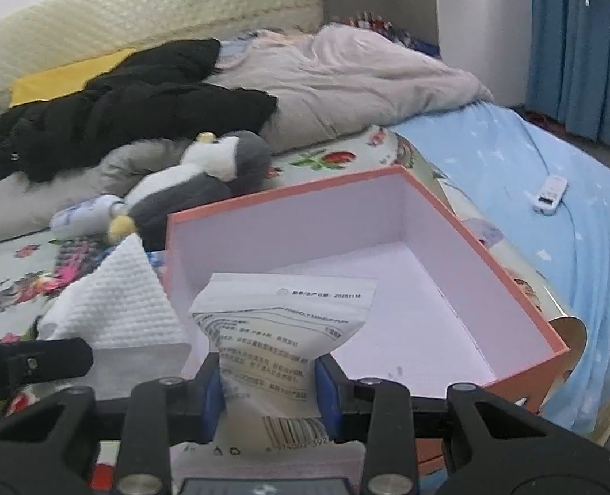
**which is deeper the point at x=480, y=336 or the point at x=234, y=203
Reply in plain English.**
The more distant is the point at x=234, y=203.

**The point at x=43, y=211 and the point at x=480, y=336: distance? Reply in plain English.**
Roughly 32.3 in.

**Relative to the camera, is the point at x=75, y=26 nearer than the point at x=257, y=103?**
no

**Measured from the camera, is the point at x=153, y=35 farther than the point at x=299, y=112?**
yes

**Is the separation between the point at x=43, y=211 and the camera under 17 in?**
no

**I need the actual distance from the point at x=75, y=26 to the point at x=153, y=35, not the on-screen one. Reply in plain English.**
Just about 15.4 in.

**What's the 3D distance the point at x=257, y=103 to the point at x=299, y=112? Reply in plain English.**
Around 4.3 in.

